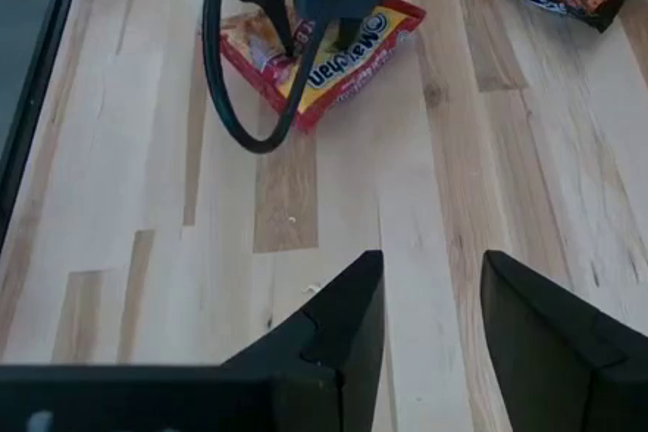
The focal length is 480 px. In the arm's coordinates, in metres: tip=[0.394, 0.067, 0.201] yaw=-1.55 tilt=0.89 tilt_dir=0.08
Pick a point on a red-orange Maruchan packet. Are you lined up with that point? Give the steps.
Red-orange Maruchan packet: at (252, 47)
Spot straight below the gripper: (430, 392)
Offset right in the picture ≈ -0.124 m
Offset up in the picture ≈ 0.235 m
Picture right, in the arm's axes = (cos(yaw), sin(yaw)) = (cos(-1.55), sin(-1.55)) = (0.021, -1.000)
Picture up, in the arm's axes = (-sin(yaw), cos(yaw)) = (1.000, 0.021)
Move = offset right × picture right + offset up × picture up = -0.124 × (0.021, -1.000) + 0.235 × (1.000, 0.021) = (0.232, 0.129) m
Target = tip + move = (0.394, 0.067) + (0.232, 0.129) = (0.626, 0.196) m
Length of the move = √(0.232² + 0.129²) = 0.265 m
Lined up (within 0.02 m)? 0.265 ≥ 0.02, so no
